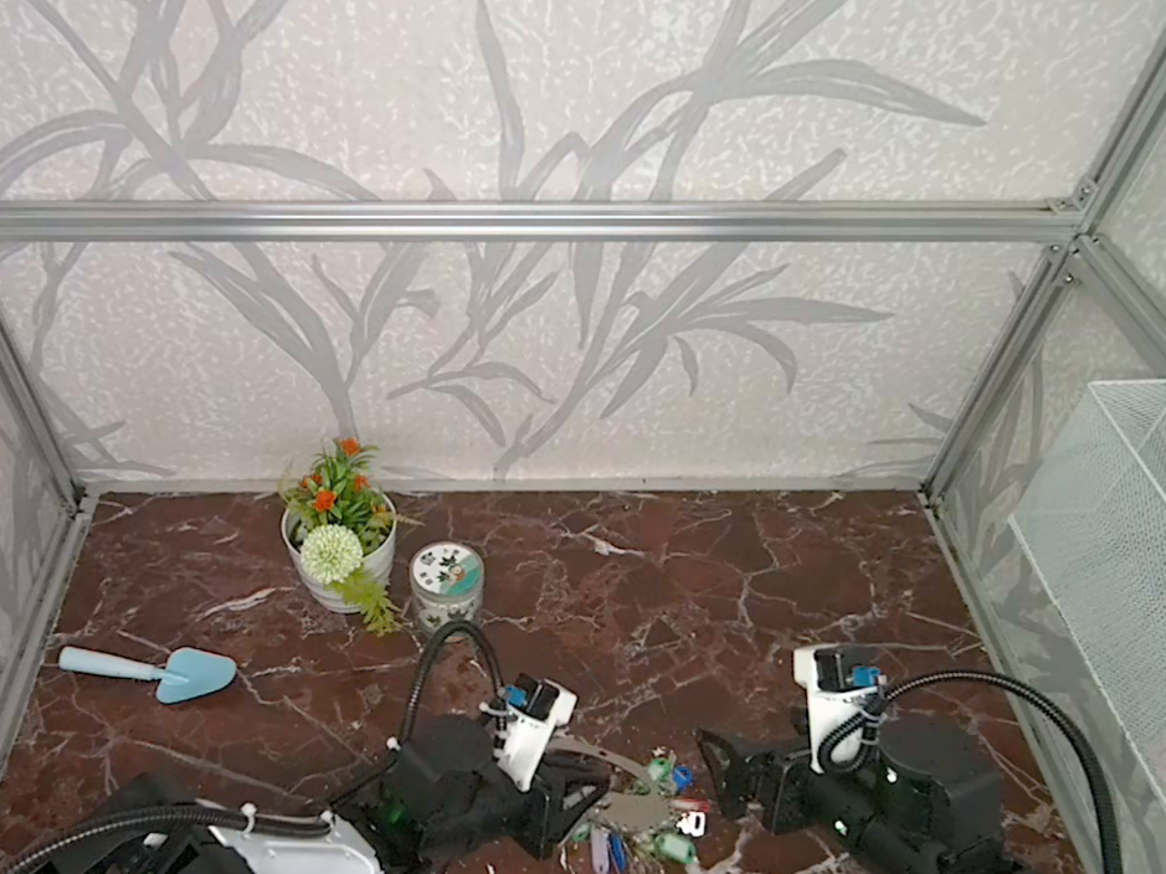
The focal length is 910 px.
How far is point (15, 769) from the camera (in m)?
0.976
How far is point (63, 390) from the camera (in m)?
1.154
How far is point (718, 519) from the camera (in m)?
1.214
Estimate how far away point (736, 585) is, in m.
1.142
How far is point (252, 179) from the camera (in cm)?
96.1
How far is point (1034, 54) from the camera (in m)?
0.872
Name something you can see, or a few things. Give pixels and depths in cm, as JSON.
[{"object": "potted artificial flower plant", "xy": [337, 527], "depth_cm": 98.9}]
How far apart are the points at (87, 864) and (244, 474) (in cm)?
85.3
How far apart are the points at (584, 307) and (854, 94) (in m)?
0.342
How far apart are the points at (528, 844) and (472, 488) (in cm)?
59.8
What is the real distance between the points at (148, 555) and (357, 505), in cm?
33.2
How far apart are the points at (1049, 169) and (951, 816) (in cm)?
75.9
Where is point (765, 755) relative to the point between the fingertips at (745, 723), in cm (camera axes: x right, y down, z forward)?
-1.4, 0.8, -9.6
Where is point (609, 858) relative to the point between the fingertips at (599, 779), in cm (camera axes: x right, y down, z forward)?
1.6, 8.8, 4.5
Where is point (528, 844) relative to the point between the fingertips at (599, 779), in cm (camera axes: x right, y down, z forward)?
-7.0, 4.0, -6.8
